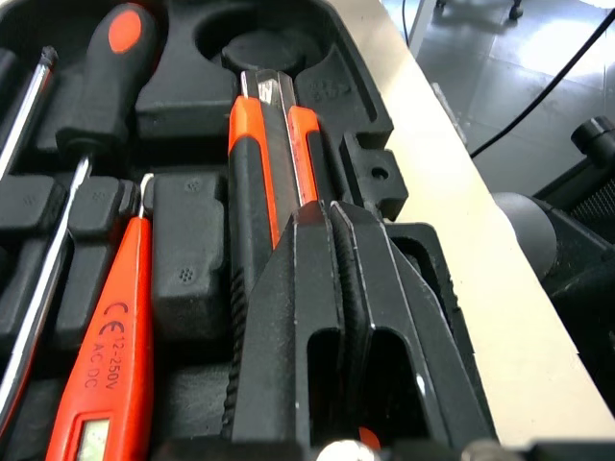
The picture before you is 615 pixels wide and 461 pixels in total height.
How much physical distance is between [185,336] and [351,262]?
0.174 ft

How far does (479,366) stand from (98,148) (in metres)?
0.131

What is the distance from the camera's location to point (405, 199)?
11.5 centimetres

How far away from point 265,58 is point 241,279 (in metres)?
0.105

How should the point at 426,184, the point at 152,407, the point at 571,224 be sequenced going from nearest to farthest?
the point at 152,407
the point at 426,184
the point at 571,224

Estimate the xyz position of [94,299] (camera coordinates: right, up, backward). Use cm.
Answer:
(-5.3, -1.7, -9.3)

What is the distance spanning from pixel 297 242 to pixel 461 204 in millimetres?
79

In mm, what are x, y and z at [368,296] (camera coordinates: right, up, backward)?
(10, -11, -60)

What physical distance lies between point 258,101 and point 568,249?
289 mm

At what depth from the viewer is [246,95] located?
0.129 meters

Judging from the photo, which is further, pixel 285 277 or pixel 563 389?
pixel 563 389

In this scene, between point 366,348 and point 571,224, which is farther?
point 571,224

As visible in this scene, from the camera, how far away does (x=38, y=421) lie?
80mm

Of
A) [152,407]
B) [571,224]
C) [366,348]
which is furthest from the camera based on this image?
[571,224]

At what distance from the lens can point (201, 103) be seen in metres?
0.133

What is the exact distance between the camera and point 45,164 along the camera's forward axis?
0.129 meters

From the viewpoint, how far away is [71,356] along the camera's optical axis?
0.291ft

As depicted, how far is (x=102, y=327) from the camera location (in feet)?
0.280

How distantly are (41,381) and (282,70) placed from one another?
0.128m

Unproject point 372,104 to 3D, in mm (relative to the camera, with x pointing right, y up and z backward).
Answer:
(24, 46, -137)

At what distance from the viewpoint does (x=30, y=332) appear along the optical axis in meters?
0.091

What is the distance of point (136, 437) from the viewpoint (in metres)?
0.074

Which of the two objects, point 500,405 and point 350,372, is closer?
point 350,372
